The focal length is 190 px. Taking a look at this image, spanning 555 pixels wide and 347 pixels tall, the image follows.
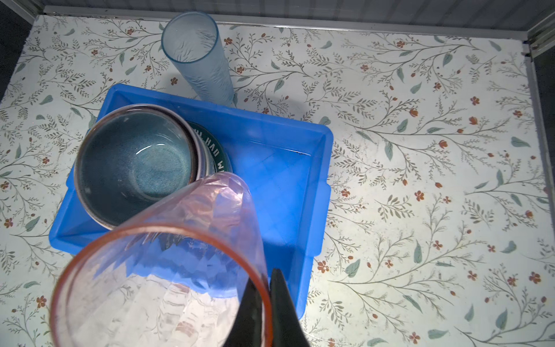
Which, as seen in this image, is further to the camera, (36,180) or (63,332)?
(36,180)

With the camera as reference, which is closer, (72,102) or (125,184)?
(125,184)

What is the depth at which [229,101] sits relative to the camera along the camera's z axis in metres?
0.39

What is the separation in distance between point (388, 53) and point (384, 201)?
0.950 feet

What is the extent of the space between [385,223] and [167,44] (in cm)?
44.2

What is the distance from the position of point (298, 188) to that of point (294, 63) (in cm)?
25.1

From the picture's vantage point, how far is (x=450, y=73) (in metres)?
0.39

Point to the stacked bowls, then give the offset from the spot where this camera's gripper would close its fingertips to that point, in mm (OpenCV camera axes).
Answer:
[135, 162], offset (-197, -60, 199)

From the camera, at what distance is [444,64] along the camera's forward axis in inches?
15.41

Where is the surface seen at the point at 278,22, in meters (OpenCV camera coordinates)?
(0.025, -0.311, 0.441)

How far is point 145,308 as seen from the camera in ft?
0.36

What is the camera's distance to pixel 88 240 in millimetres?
291

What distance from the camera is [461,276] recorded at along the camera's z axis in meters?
0.32

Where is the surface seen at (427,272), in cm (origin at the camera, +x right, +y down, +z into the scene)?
(26.3, 15.9, 31.9)

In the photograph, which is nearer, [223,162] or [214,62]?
[214,62]

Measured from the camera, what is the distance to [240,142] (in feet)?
1.25

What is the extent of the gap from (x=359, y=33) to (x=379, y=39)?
4.4 centimetres

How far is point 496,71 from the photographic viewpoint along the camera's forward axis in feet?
1.25

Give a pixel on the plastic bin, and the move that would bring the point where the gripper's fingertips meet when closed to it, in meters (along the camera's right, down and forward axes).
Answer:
[279, 186], offset (0.023, -0.021, 0.264)
